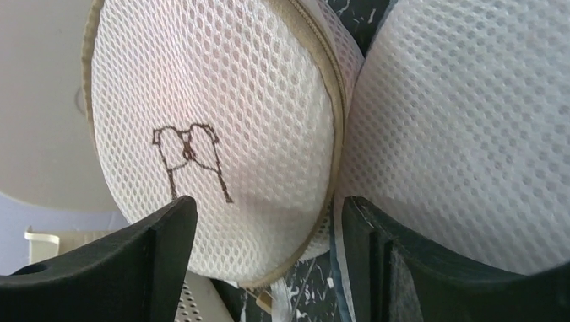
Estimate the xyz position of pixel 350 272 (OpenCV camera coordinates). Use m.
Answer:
(0.021, 0.036, 0.118)

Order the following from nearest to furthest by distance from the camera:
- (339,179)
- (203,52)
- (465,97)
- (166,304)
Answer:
1. (166,304)
2. (465,97)
3. (203,52)
4. (339,179)

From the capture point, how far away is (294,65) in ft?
0.41

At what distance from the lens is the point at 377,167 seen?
14.8 centimetres

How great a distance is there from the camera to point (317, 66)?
0.12 meters

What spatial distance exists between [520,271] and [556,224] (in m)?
0.01

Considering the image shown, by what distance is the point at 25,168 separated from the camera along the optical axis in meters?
0.34

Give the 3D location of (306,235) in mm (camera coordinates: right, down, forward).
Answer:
(9, 31, 151)

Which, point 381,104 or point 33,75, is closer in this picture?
point 381,104

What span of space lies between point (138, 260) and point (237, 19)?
0.09 m

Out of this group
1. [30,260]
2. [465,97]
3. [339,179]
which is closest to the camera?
[465,97]

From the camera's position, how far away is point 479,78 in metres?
0.11

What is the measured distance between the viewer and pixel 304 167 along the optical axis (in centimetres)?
13.7

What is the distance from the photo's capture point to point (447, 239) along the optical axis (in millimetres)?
114

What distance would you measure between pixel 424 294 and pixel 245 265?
12.5 centimetres

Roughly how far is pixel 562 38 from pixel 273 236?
119 mm

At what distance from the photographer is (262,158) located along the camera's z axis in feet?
0.48

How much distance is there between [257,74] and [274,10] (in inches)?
0.90

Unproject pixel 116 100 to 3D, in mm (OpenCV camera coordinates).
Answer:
(-89, -32, 192)

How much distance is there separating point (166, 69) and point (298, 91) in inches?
2.76

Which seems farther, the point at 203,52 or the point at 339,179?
the point at 339,179

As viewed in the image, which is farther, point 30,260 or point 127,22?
point 30,260

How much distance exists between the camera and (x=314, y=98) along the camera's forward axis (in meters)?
0.13
